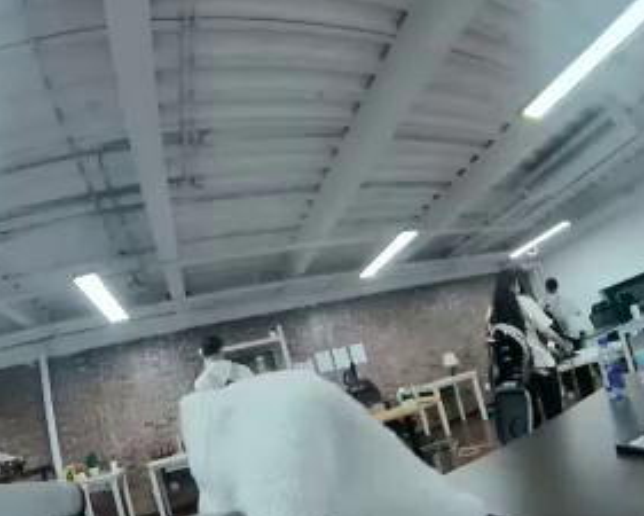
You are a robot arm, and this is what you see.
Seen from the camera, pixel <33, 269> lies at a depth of 2.90 m.
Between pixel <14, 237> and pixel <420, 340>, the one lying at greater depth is pixel <420, 340>.
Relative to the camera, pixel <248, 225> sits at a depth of 3.72 m.
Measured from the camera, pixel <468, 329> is 5.37 m away.
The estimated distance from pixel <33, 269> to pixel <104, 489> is 2.68 m.
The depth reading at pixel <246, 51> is 1.94 m.
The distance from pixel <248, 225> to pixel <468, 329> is 3.85 m.
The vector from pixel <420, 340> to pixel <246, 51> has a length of 4.34 m.
